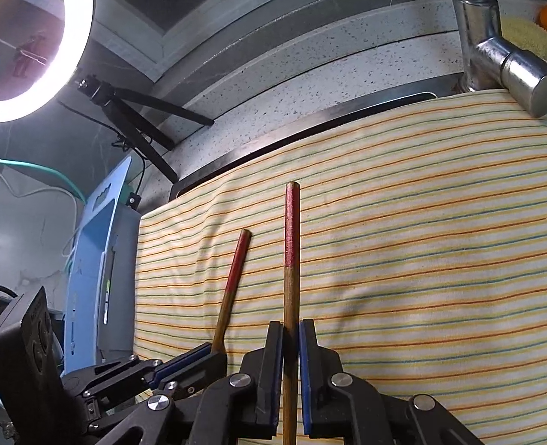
The scene depth at the spot at column 122, row 61 is 37 centimeters.
The photo places the spot at column 256, row 35 at a depth of 27 centimeters.
The spot at column 370, row 280 appears at a camera distance of 13 centimeters.
The spot at column 451, row 137 appears at a camera distance of 14 centimeters.
Straight-line distance, the spot at column 370, row 280 to the spot at column 256, row 35: 31 centimeters.
